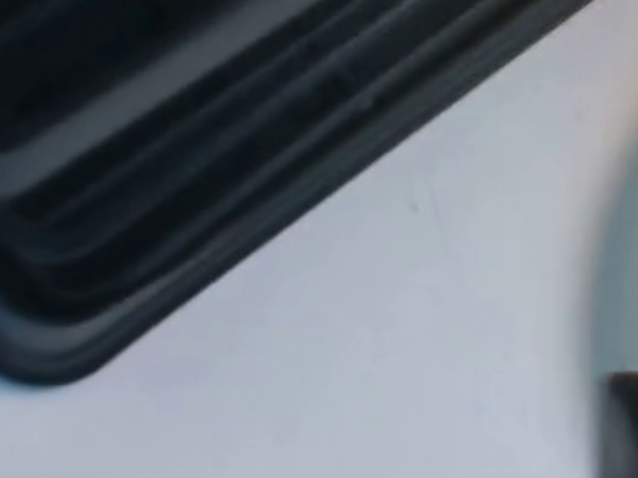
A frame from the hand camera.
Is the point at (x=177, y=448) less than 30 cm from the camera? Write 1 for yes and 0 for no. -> 1
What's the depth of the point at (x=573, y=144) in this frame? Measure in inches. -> 9.8 in from the camera.
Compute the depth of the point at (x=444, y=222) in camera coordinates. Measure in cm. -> The depth is 24.0 cm.
